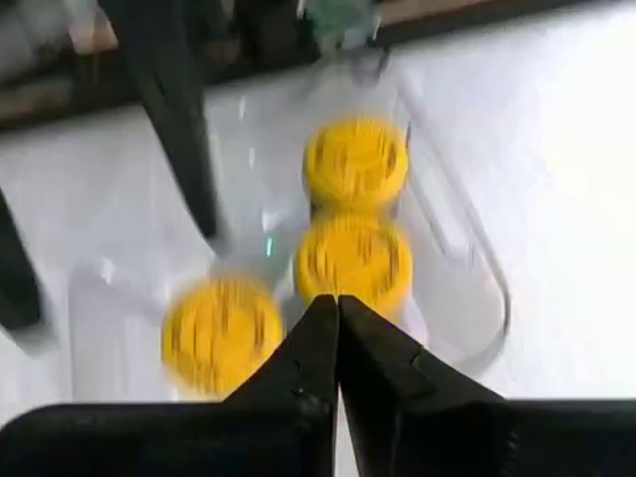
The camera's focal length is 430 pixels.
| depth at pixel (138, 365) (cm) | 27.5 |
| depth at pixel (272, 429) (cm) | 3.5 |
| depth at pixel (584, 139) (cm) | 32.3 |
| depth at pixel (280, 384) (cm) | 6.2 |
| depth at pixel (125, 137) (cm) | 35.5 |
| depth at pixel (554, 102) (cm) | 33.9 |
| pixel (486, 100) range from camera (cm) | 34.5 |
